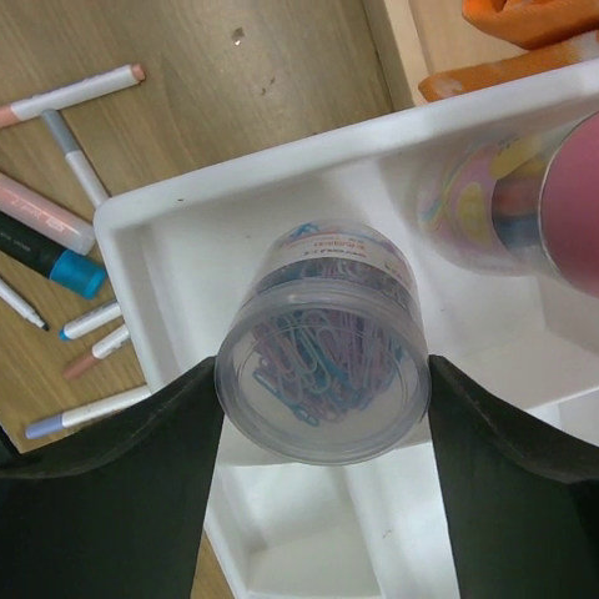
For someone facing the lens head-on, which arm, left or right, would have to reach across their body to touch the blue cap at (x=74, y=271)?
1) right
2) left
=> 2
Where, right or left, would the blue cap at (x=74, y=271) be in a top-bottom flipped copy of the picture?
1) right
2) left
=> 2
